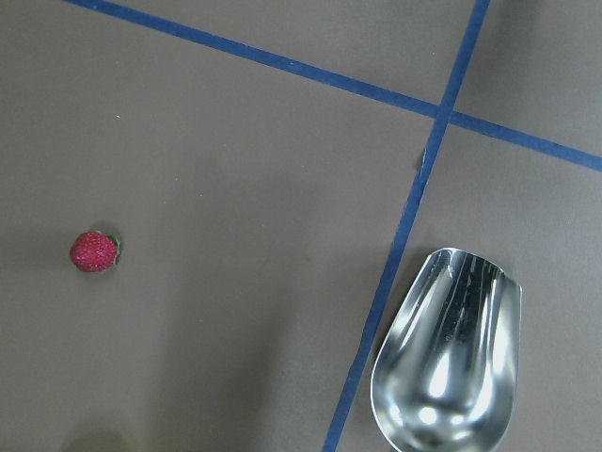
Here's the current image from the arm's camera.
pixel (x=75, y=191) depth: 34.6 centimeters.
pixel (x=177, y=352) z distance from camera: 34.3 centimeters.
pixel (x=465, y=365) range from camera: 31.2 centimeters.
depth at pixel (x=145, y=431): 34.4 centimeters.
pixel (x=120, y=317) depth: 34.5 centimeters.
